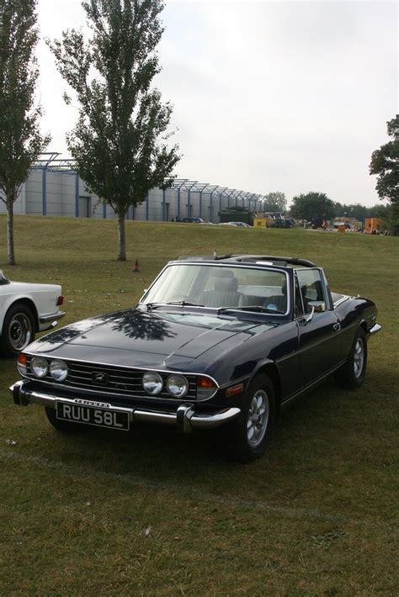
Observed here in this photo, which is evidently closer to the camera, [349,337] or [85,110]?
[349,337]

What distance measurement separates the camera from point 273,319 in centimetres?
509

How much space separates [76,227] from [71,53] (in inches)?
663

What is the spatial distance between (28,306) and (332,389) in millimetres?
4076

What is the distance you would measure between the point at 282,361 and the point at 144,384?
4.15ft

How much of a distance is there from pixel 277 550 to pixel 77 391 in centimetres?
179

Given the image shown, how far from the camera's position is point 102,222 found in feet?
141

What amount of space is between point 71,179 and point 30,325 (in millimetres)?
58556

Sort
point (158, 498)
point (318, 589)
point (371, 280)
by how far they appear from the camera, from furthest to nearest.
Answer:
point (371, 280), point (158, 498), point (318, 589)

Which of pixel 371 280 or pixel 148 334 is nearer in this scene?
pixel 148 334

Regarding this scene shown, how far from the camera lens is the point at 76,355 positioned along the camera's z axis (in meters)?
4.21

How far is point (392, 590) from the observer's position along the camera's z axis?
9.39ft

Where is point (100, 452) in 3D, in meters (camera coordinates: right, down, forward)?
(-0.77, 1.20, 4.48)

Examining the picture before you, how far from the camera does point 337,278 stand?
20.7m

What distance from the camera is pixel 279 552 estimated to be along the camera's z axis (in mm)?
3158

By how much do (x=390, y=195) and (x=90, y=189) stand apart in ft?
176

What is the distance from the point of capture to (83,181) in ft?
82.7

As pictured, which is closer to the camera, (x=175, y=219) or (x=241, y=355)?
(x=241, y=355)

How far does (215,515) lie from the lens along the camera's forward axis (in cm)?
356

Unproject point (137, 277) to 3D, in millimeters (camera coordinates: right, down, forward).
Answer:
(-2053, -712, 19203)

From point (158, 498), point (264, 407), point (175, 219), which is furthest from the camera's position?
point (175, 219)

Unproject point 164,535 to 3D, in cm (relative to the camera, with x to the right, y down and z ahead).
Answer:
(-20, 135, 330)

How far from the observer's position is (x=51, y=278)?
58.8 feet
